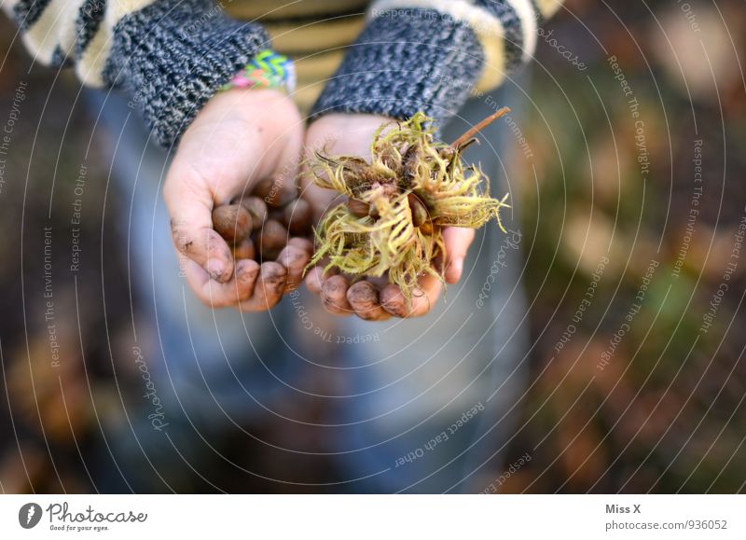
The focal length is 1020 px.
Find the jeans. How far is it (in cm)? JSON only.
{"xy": [275, 354], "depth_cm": 55.9}
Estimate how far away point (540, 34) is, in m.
0.547
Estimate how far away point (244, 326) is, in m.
0.554
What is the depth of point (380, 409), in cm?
56.8
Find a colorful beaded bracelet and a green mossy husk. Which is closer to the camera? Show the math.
Colorful beaded bracelet: pixel (266, 73), depth: about 51.8 cm
Green mossy husk: pixel (392, 204), depth: about 44.2 cm
Comparison: 44.2 < 51.8
Closer: green mossy husk
